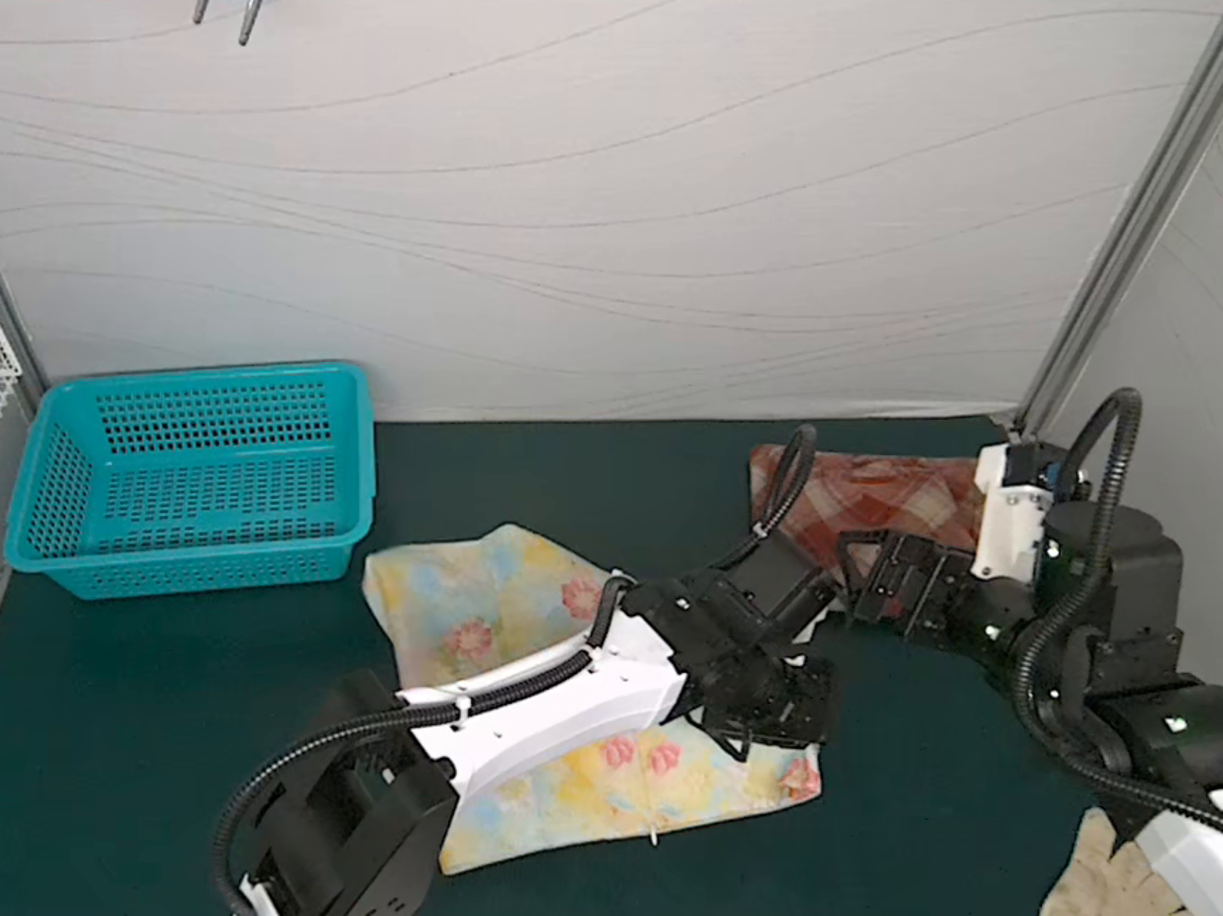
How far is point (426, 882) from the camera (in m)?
0.555
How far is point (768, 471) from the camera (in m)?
1.164
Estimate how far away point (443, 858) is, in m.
0.881
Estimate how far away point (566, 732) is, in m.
0.573
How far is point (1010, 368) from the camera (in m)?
1.225
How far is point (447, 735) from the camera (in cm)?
53.6
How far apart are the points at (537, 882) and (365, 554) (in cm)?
37.9
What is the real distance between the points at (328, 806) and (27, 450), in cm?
69.8
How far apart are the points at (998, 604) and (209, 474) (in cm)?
85.4
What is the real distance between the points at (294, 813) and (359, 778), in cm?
4.4
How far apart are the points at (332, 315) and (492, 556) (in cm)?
32.5
